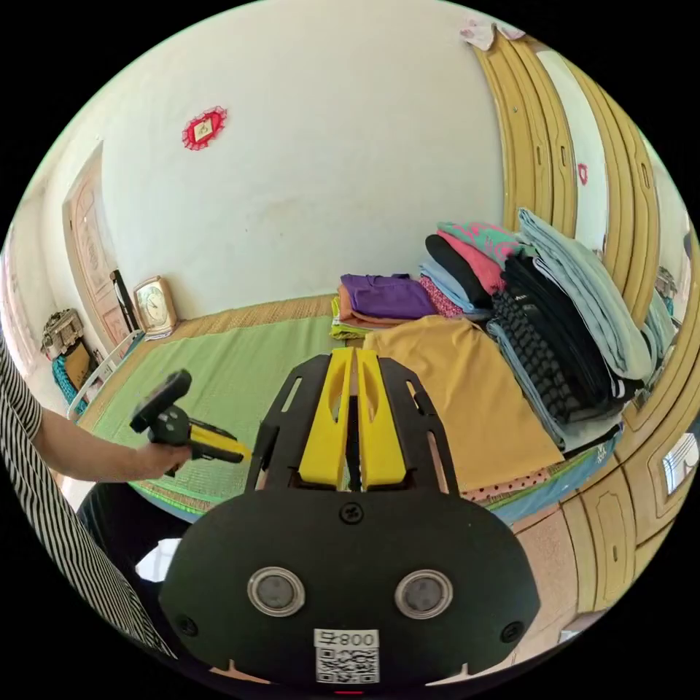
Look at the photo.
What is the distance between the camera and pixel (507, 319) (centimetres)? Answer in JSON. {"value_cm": 40.6}
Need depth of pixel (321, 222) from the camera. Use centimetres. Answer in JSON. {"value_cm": 75.4}
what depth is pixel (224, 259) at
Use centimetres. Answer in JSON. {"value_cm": 81.0}
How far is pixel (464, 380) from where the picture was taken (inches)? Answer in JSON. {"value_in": 12.1}
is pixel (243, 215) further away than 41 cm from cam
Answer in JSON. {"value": true}
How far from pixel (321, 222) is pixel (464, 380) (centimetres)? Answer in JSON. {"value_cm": 81.2}
